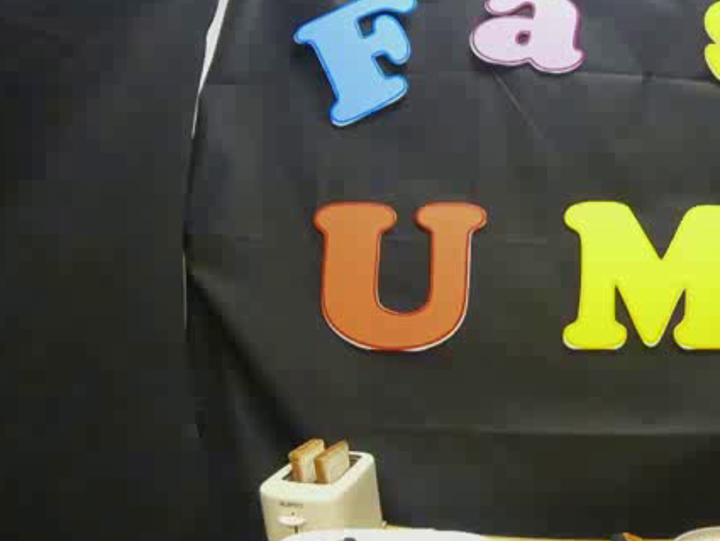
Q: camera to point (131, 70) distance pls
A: 91.1 cm
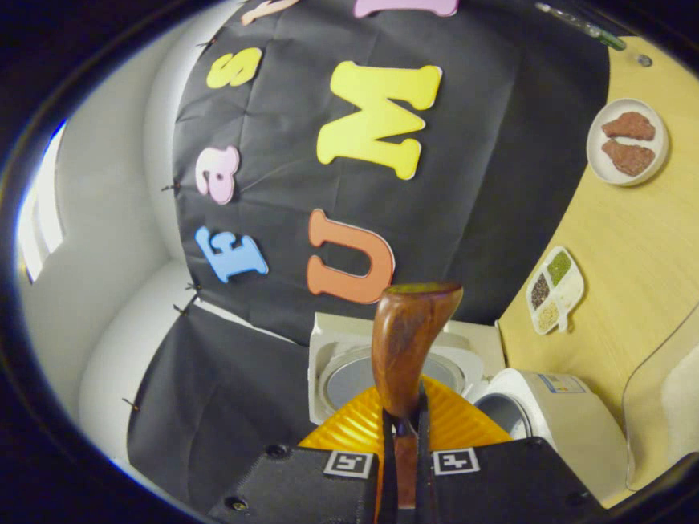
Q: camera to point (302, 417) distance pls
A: 71.7 cm
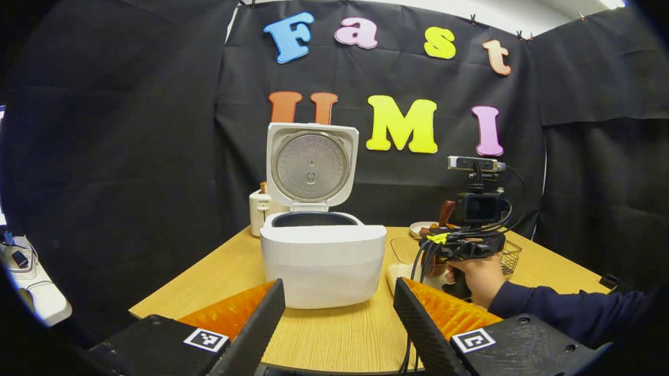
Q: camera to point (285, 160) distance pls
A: 56.4 cm
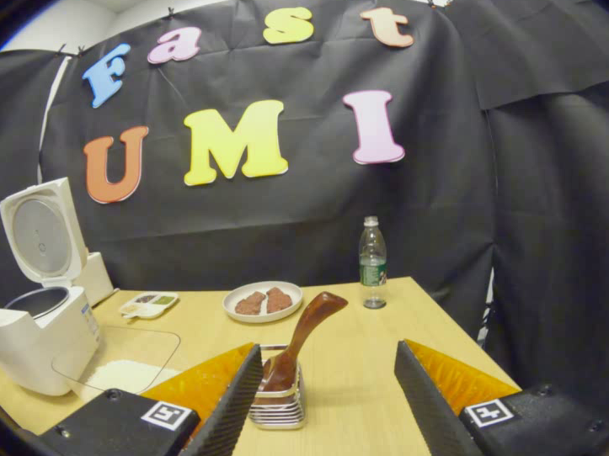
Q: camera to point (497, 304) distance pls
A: 79.4 cm
